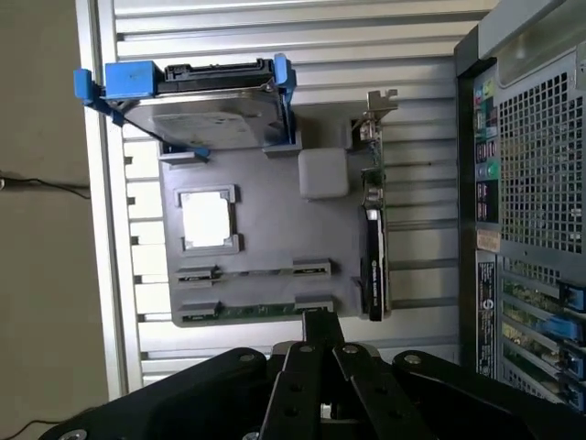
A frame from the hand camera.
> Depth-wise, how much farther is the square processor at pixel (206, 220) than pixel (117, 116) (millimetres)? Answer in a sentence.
I'd say 115 mm.
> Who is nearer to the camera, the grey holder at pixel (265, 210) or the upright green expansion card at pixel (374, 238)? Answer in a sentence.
The upright green expansion card is closer to the camera.
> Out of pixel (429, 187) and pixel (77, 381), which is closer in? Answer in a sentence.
That's pixel (429, 187).
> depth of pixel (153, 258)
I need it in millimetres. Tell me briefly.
About 363 mm.
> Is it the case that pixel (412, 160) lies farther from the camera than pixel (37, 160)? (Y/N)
N
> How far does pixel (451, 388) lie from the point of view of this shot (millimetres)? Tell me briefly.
Somewhere near 89 mm.
